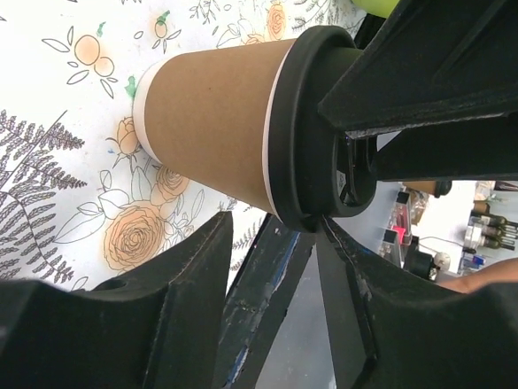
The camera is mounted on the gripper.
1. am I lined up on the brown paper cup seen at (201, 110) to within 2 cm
Nope
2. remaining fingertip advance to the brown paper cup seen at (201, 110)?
29 mm
